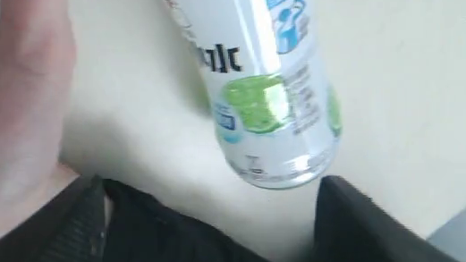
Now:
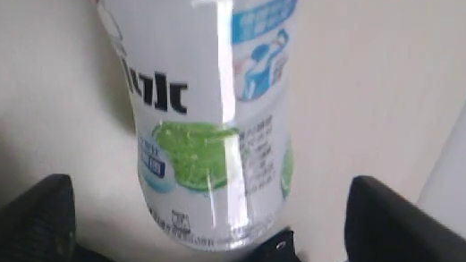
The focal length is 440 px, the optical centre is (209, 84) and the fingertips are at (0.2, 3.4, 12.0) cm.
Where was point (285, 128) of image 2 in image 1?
[324, 77]
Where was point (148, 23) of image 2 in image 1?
[205, 9]
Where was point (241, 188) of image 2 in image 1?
[295, 125]
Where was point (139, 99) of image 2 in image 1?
[208, 69]
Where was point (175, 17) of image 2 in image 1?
[222, 1]
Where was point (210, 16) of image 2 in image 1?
out of view
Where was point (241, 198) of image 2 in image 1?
[296, 134]
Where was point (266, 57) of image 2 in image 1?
[290, 18]
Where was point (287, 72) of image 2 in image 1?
[313, 31]
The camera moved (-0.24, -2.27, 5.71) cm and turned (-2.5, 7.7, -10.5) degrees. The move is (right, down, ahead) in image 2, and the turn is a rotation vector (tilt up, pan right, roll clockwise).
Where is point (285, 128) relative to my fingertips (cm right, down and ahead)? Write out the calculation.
Same point in image 1: (324, 77)
Lens distortion: small
With the camera's turn undone = (324, 77) rotated by (2.5, -7.7, 10.5) degrees = (264, 74)
Shift in y = 74 - 128 = -54 px
Pixels from centre = 74 - 84 = -10 px
Depth = (focal length * move down - pixels from centre * move ahead) / shift = (440 * (-2.27) - (-10) * 5.71) / (-54) = (-998.8 - (-57.1)) / (-54) = -941.7 / (-54) = 17.4 cm
Right of the camera = (x - centre x) * depth / focal length = (285 - 209) * 17.4 / 440 = 3.0 cm
Down from the camera = (y - centre y) * depth / focal length = (128 - 84) * 17.4 / 440 = 1.7 cm
From the fingertips = (right, down, depth) - fingertips = (3.0, 1.7, 17.4) - (0.2, 3.4, 12.0) = (2.8, -1.7, 5.4) cm
Between the fingers? no
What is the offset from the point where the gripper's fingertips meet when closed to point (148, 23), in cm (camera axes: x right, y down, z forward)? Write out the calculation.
Same point in image 1: (205, 9)
Lens distortion: small
With the camera's turn undone = (205, 9) rotated by (2.5, -7.7, 10.5) degrees = (161, -16)
Shift in y = -16 - 23 = -39 px
Pixels from centre = -16 - 84 = -100 px
Depth = (focal length * move down - pixels from centre * move ahead) / shift = (440 * (-2.27) - (-100) * 5.71) / (-39) = (-998.8 - (-571)) / (-39) = -427.8 / (-39) = 11.0 cm
Right of the camera = (x - centre x) * depth / focal length = (148 - 209) * 11.0 / 440 = -1.5 cm
Down from the camera = (y - centre y) * depth / focal length = (23 - 84) * 11.0 / 440 = -1.5 cm
From the fingertips = (right, down, depth) - fingertips = (-1.5, -1.5, 11.0) - (0.2, 3.4, 12.0) = (-1.7, -4.9, -1.0) cm
Between the fingers? no
